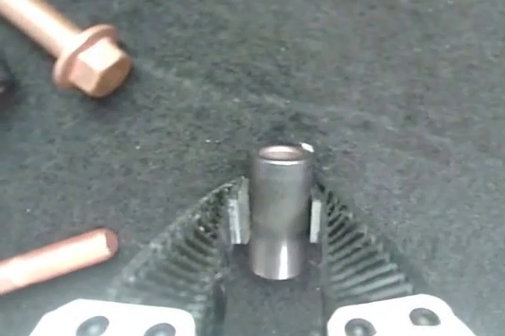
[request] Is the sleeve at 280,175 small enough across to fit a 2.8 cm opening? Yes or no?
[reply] Yes
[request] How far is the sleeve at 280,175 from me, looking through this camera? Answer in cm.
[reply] 11.0
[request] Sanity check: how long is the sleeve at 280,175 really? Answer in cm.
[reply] 3.9
